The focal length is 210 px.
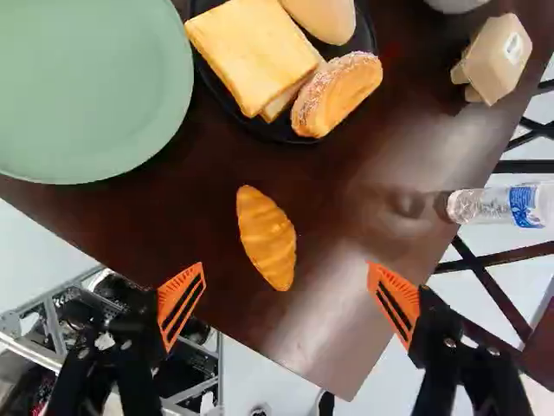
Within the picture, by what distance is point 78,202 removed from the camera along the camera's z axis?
0.741 ft

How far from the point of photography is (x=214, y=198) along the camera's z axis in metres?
0.265

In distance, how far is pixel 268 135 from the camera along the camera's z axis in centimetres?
26.3

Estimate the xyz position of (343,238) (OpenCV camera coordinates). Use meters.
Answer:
(0.089, 0.034, 0.321)

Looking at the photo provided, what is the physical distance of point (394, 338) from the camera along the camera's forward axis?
1.271 m

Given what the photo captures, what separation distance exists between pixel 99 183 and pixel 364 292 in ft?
1.275

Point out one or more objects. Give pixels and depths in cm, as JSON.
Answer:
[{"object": "croissant", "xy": [267, 238], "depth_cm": 24.2}, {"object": "black plate", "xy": [250, 123], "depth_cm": 26.1}, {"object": "green plate", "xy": [86, 87], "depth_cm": 21.6}]

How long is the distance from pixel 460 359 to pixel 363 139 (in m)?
0.294

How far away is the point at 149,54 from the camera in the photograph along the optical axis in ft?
0.748

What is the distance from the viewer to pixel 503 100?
40.2 cm

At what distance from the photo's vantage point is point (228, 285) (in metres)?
0.276

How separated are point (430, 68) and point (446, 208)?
24.4 cm

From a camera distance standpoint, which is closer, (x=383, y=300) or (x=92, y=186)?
(x=383, y=300)

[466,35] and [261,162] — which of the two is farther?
[466,35]

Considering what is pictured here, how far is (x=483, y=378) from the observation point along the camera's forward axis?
0.094m

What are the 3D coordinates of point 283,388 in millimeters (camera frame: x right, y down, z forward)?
(-13, 949, 1135)

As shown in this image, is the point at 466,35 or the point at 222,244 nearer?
the point at 222,244

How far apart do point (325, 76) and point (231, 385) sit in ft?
4.412
